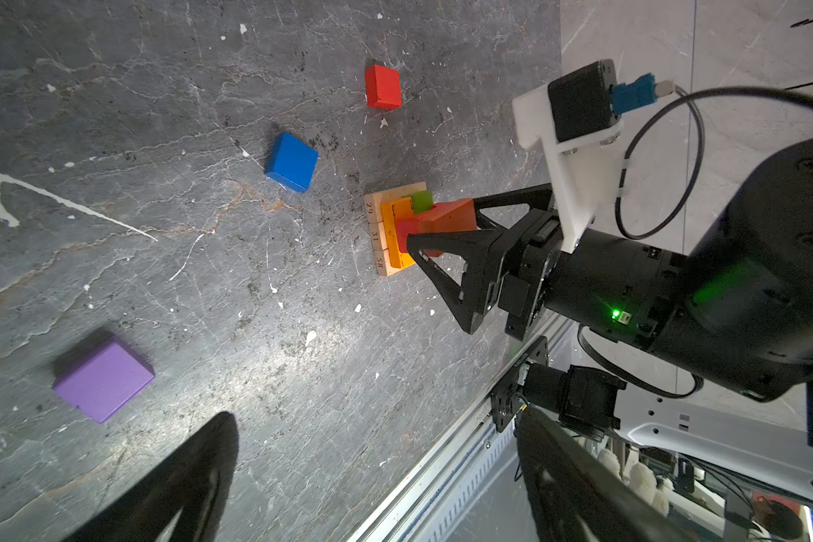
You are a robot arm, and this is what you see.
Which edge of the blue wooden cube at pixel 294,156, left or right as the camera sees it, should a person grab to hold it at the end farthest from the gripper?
left
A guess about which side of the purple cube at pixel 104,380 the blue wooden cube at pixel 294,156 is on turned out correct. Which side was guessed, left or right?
right
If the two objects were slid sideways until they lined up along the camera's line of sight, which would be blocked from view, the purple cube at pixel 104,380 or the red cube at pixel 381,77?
the red cube
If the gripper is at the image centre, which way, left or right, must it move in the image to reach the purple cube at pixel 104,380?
left
